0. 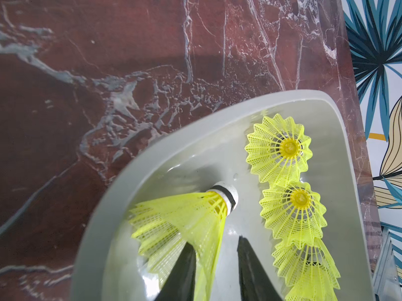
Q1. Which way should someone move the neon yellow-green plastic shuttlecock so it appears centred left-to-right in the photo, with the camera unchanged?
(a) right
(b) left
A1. b

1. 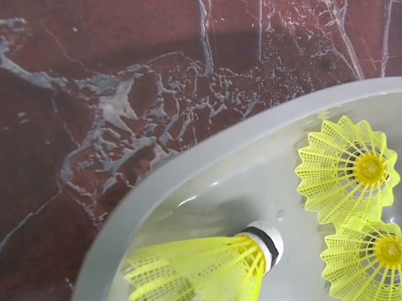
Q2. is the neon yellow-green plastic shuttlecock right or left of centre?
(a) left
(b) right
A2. b

